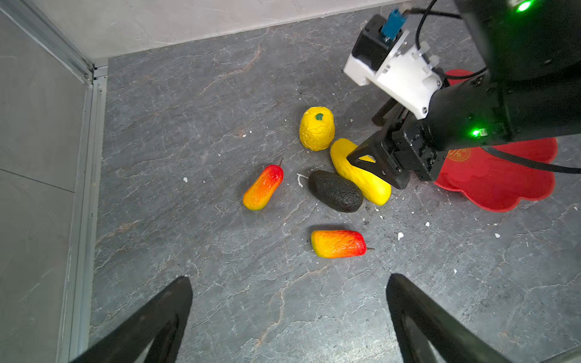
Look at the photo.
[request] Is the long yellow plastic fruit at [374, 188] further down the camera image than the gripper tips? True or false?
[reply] false
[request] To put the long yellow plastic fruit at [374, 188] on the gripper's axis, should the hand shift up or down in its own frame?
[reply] down
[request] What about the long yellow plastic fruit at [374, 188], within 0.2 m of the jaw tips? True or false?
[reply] false
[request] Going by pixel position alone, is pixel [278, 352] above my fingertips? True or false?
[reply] false
